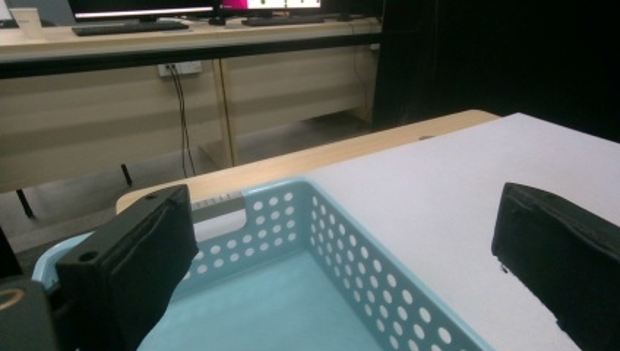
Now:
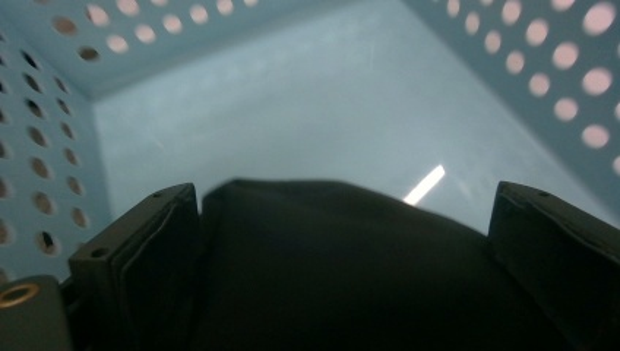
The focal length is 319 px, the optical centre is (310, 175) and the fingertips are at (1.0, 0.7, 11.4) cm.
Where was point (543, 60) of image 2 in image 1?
[377, 312]
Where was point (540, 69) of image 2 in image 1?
[378, 317]
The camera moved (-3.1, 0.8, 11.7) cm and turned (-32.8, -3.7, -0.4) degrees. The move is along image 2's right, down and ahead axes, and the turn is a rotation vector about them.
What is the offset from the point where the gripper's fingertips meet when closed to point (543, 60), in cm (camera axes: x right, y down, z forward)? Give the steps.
Same point in image 1: (377, 312)
Lens distortion: small
With the camera's turn undone = (377, 312) rotated by (32.8, 3.7, 0.4) degrees = (394, 122)
Parallax in x = 394 - 543 = -149 px
Pixels from centre = 394 - 310 = 84 px
Depth = (focal length * move right - pixels from centre * move ahead) / parallax = (319 * (-3.1) - 84 * 11.7) / (-149) = (-988.9 - 982.8) / (-149) = -1971.7 / (-149) = 13.2 cm
Right of the camera ~ 9.8 cm
Down from the camera ~ -4.8 cm
From the fingertips = (right, down, depth) - fingertips = (9.8, -4.8, 13.2) - (1.0, 0.7, 11.4) = (8.8, -5.5, 1.8) cm
Between the fingers? no
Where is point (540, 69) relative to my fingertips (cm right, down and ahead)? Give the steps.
Same point in image 1: (378, 317)
Lens distortion: small
With the camera's turn undone = (378, 317) rotated by (32.8, 3.7, 0.4) degrees = (394, 127)
Parallax in x = 394 - 540 = -146 px
Pixels from centre = 394 - 310 = 84 px
Depth = (focal length * move right - pixels from centre * move ahead) / parallax = (319 * (-3.1) - 84 * 11.7) / (-146) = (-988.9 - 982.8) / (-146) = -1971.7 / (-146) = 13.5 cm
Right of the camera ~ 9.9 cm
Down from the camera ~ -4.6 cm
From the fingertips = (right, down, depth) - fingertips = (9.9, -4.6, 13.5) - (1.0, 0.7, 11.4) = (8.9, -5.3, 2.1) cm
Between the fingers? no
